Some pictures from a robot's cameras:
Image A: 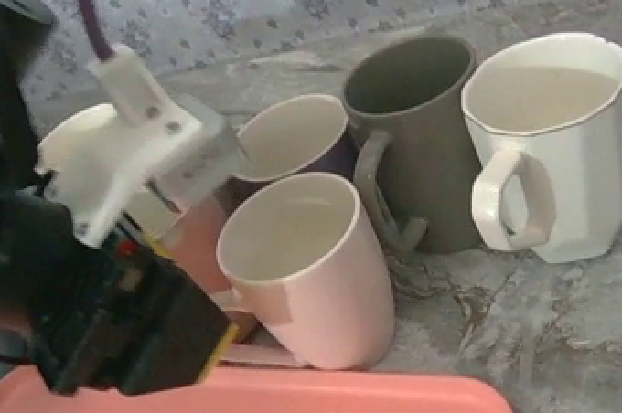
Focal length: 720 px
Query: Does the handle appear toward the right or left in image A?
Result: right
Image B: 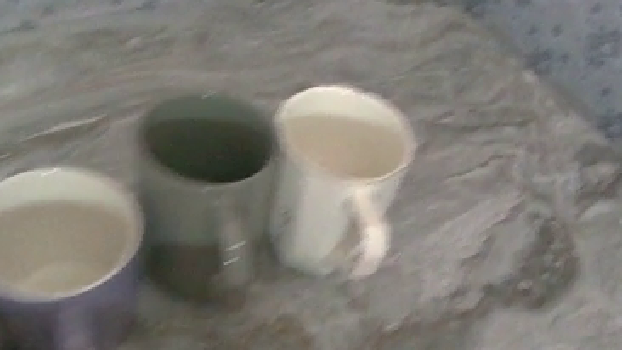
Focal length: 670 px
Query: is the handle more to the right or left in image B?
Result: left
